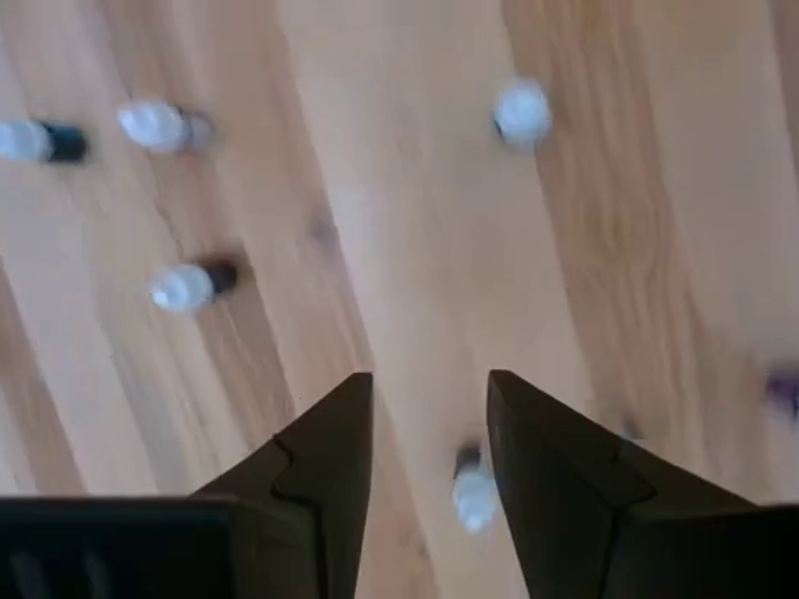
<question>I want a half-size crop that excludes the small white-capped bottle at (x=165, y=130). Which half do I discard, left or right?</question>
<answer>Left</answer>
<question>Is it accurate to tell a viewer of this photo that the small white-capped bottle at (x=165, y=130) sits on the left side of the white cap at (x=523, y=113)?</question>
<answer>Yes</answer>
